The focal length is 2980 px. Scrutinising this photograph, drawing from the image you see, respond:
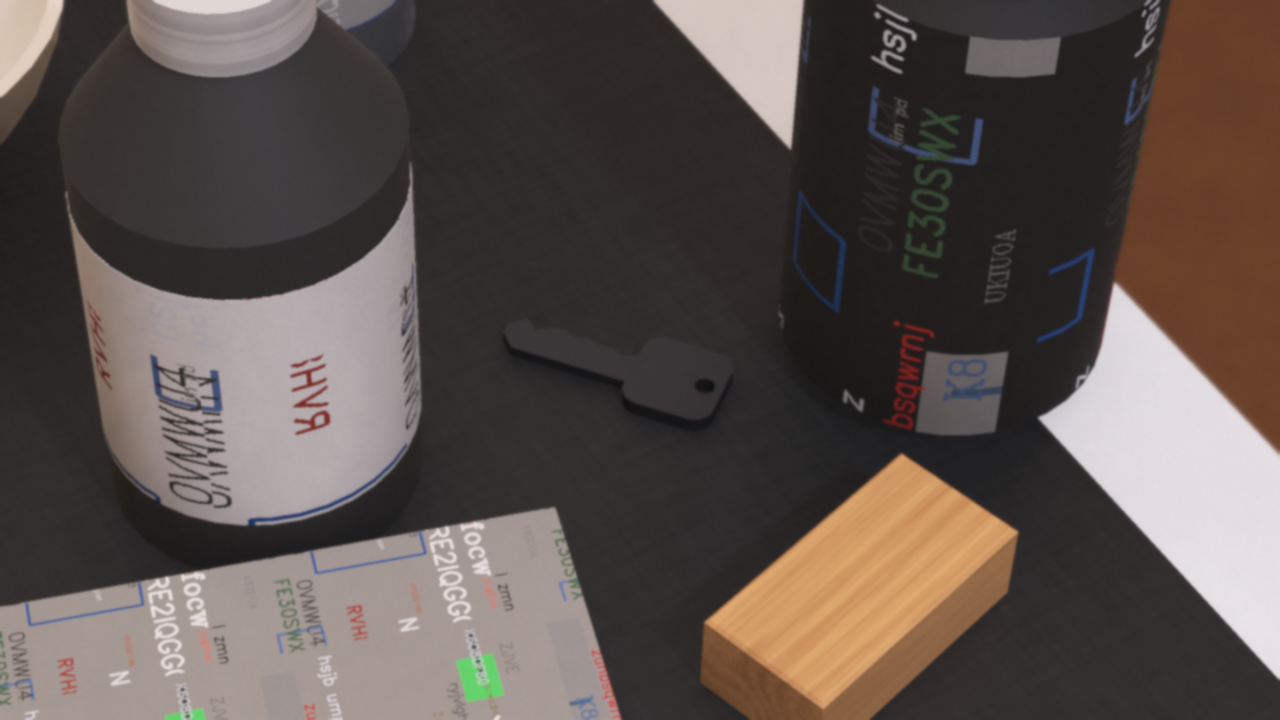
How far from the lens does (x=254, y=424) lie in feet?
1.672

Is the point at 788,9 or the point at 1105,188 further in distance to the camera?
the point at 788,9

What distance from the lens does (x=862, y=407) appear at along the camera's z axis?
22.10 inches

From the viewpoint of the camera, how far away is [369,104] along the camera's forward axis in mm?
491

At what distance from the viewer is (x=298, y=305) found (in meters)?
0.492

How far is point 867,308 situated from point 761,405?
0.039 m

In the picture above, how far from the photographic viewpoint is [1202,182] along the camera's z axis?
1.666m

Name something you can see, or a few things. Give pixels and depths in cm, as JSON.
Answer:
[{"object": "block", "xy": [859, 602], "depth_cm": 51.6}]

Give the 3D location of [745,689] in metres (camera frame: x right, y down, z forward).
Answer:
(0.018, 0.057, 0.516)

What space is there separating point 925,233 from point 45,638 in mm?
168

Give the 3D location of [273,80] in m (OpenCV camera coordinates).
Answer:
(-0.058, -0.045, 0.475)

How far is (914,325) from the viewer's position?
54.0 cm

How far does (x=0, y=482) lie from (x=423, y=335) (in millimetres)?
86

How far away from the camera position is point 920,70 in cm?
49.8

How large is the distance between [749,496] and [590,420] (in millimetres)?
35

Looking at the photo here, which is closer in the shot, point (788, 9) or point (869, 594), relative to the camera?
point (869, 594)

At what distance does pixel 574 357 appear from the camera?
57.5 cm

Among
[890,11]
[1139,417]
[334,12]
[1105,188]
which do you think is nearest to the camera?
[890,11]
